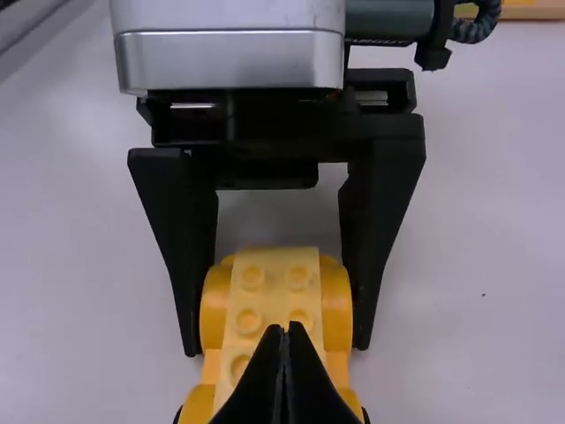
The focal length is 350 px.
the spot at (x=469, y=282) compared to the car located at (x=275, y=301), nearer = The car located at (x=275, y=301).
the spot at (x=174, y=233) depth (from camera) = 11.9 centimeters.
sensor-to-spot at (x=252, y=391) distance = 6.0 centimeters.
measured depth of the spot at (x=361, y=326) = 13.1 centimeters.
the spot at (x=438, y=224) depth estimate = 18.2 centimeters.
the spot at (x=290, y=383) distance from viewpoint = 6.4 centimeters.
